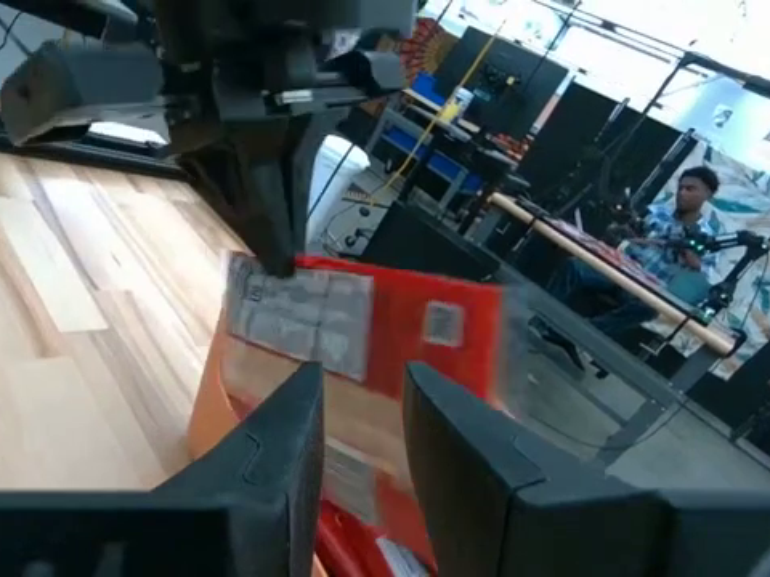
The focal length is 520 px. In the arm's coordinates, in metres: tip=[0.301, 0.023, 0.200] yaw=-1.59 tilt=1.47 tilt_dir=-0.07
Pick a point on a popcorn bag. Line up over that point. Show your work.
Popcorn bag: at (360, 318)
Going straight down, the gripper lands: below the picture
Offset right in the picture: about 0.020 m
Offset up in the picture: about 0.089 m
Picture right, in the arm's axes = (cos(yaw), sin(yaw)) = (cos(-1.59), sin(-1.59)) = (-0.019, -1.000)
Picture up, in the arm's axes = (-sin(yaw), cos(yaw)) = (1.000, -0.019)
Move = offset right * picture right + offset up * picture up = 0.020 * (-0.019, -1.000) + 0.089 * (1.000, -0.019) = (0.089, -0.022) m
Goal = tip + move = (0.301, 0.023) + (0.089, -0.022) = (0.390, 0.001) m
Length of the move = sqrt(0.089^2 + (-0.022)^2) = 0.092 m
Lined up already (within 0.02 m)? 0.092 >= 0.02, so no
